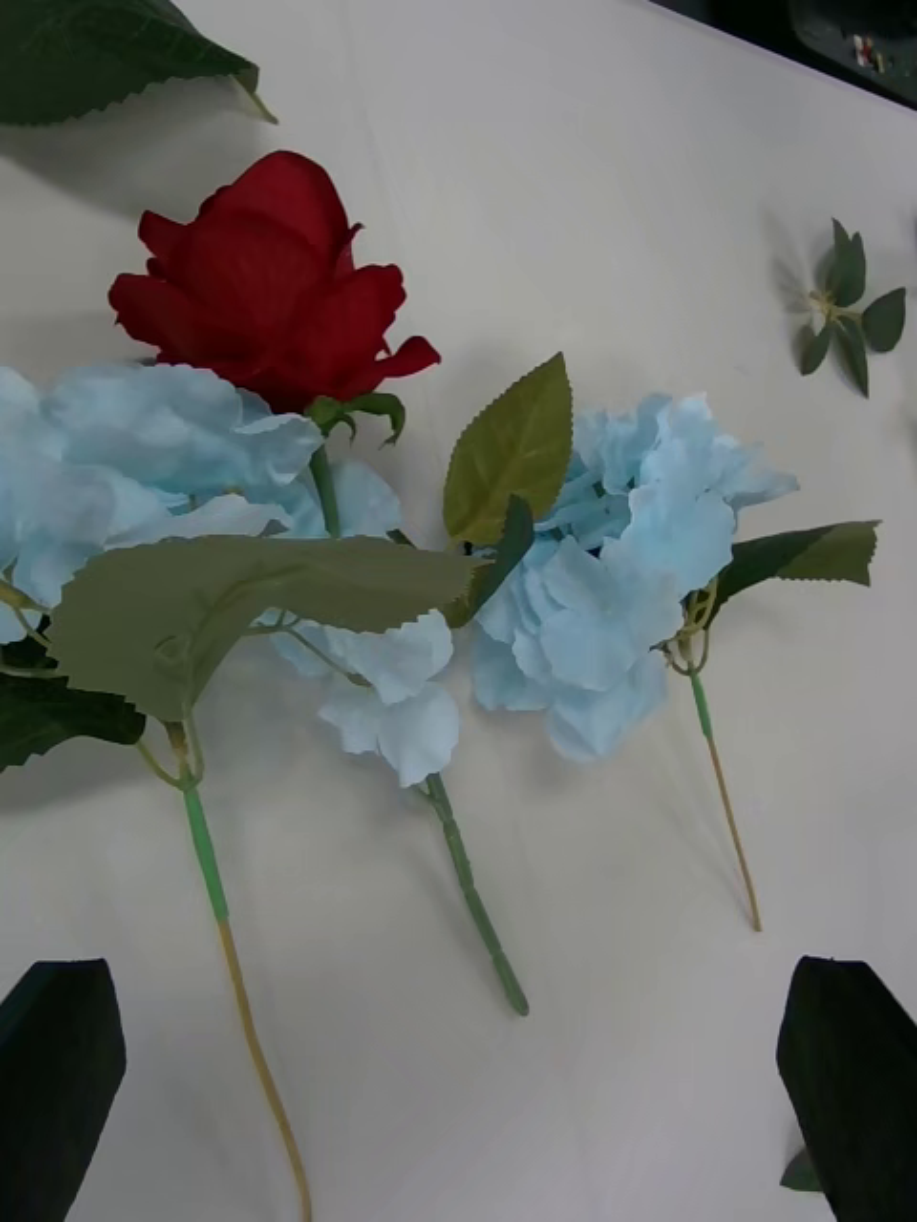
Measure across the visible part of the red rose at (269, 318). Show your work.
Actual span ≈ 6.0 cm
Edges: (212, 196), (309, 402)
Span in pixels = √((309 - 212)² + (402 - 196)²) = 228 px
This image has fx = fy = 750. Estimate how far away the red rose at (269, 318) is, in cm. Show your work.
Distance = focal length · actual span / span in pixels = 750 · 6.0 / 228 = 19.7 cm
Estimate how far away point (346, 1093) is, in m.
0.26
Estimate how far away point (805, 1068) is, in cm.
9.6
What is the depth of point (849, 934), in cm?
44.3
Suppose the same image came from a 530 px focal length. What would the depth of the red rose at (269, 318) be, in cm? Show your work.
Distance = focal length · actual span / span in pixels = 530 · 6.0 / 228 = 13.9 cm
